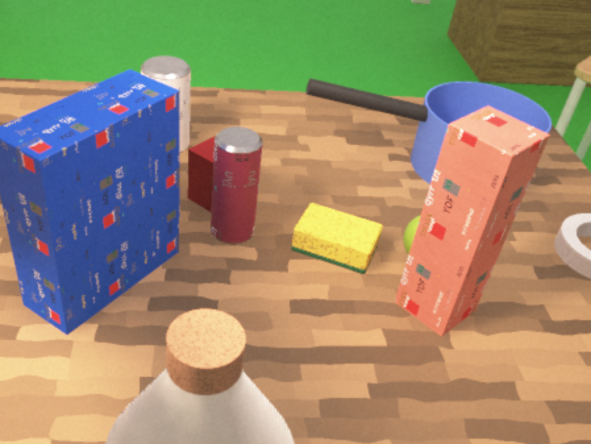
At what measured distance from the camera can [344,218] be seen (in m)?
0.781

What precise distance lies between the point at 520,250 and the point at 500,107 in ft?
0.859

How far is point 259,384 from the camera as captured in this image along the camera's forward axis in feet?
2.005

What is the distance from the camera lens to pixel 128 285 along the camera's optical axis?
68.4cm

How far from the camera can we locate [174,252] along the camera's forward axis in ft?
2.422

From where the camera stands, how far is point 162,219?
0.689 meters

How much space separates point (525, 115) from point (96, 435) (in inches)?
29.00

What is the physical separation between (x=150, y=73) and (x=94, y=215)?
0.310 m

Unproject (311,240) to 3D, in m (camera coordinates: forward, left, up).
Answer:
(0.754, -0.018, -0.022)

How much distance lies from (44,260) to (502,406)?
454 mm

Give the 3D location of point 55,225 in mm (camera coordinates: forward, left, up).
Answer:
(549, 209, -3)

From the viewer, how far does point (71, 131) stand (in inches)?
21.36

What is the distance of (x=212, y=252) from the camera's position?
0.755 m

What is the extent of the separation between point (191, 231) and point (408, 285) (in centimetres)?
26.7

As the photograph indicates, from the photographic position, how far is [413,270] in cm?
68.6

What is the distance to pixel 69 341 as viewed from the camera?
24.46 inches

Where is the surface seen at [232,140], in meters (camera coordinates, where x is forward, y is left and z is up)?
(0.700, 0.069, 0.088)
